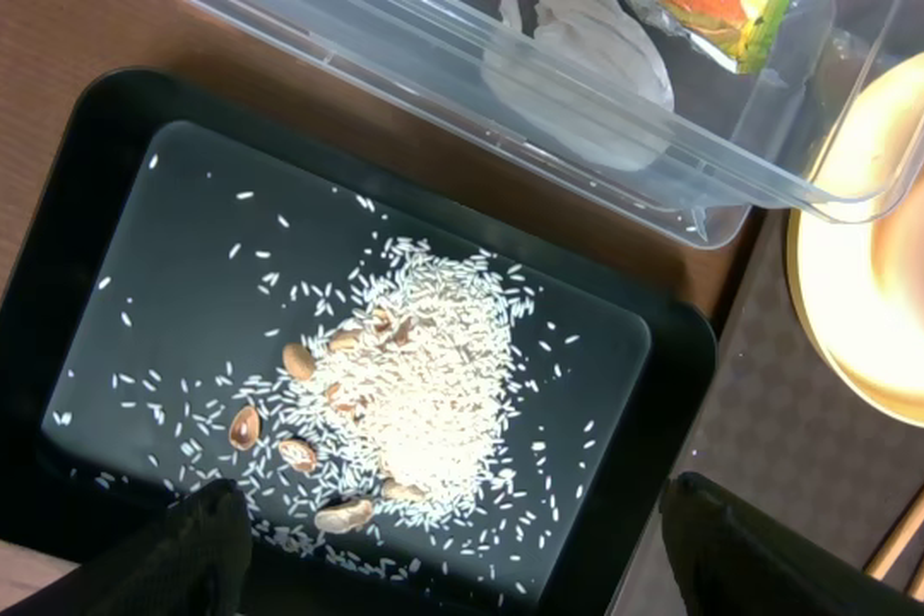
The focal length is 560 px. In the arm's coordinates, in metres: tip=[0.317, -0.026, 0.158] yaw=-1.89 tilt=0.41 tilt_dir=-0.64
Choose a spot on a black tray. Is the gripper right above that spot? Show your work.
Black tray: pixel (19, 495)
Going straight down, the gripper lands at: (399, 356)
Offset right in the image ≈ -0.161 m
Offset up in the image ≈ -0.058 m
Image right, in the arm's axes = (cos(yaw), sin(yaw)) = (cos(-1.89), sin(-1.89)) = (-0.314, -0.949)
Image up, in the arm's axes = (-sin(yaw), cos(yaw)) = (0.949, -0.314)
Move = offset right · image right + offset up · image up = -0.161 · (-0.314, -0.949) + (-0.058) · (0.949, -0.314) = (-0.004, 0.171) m
Target = tip + move = (0.317, -0.026) + (-0.004, 0.171) = (0.313, 0.145) m
Distance to move = √((-0.004)² + 0.171²) = 0.171 m
Lined up (within 0.02 m)? 0.171 ≥ 0.02, so no
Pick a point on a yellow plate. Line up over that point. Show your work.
Yellow plate: pixel (894, 365)
Going straight down, the gripper lands at: (399, 356)
Offset right in the image ≈ 0.257 m
Offset up in the image ≈ -0.007 m
Image right, in the arm's axes = (cos(yaw), sin(yaw)) = (cos(-1.89), sin(-1.89)) = (-0.314, -0.949)
Image up, in the arm's axes = (-sin(yaw), cos(yaw)) = (0.949, -0.314)
Move = offset right · image right + offset up · image up = 0.257 · (-0.314, -0.949) + (-0.007) · (0.949, -0.314) = (-0.087, -0.242) m
Target = tip + move = (0.317, -0.026) + (-0.087, -0.242) = (0.230, -0.268) m
Distance to move = √((-0.087)² + (-0.242)²) = 0.257 m
Lined up to begin with (within 0.02 m)? 0.257 ≥ 0.02, so no
